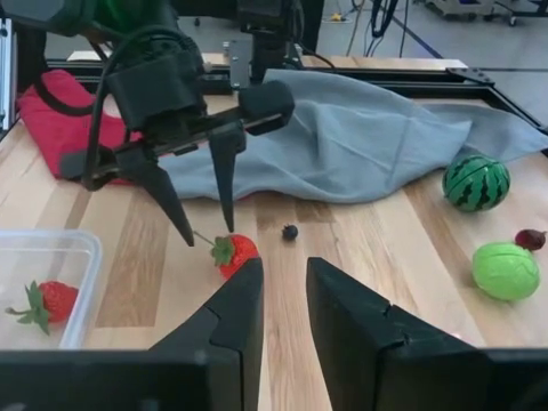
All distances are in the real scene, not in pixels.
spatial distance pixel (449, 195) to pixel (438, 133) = 5 inches.
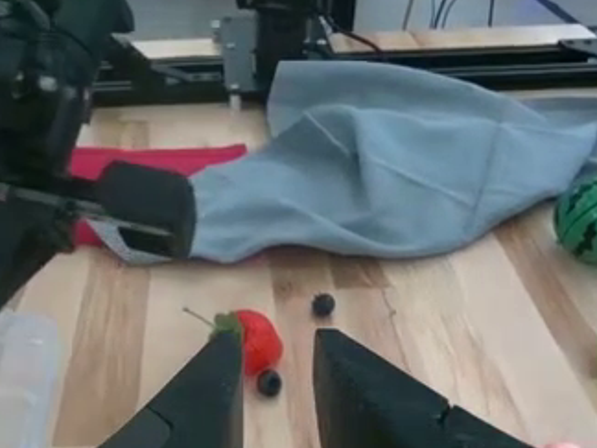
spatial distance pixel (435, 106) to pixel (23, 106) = 17 inches.
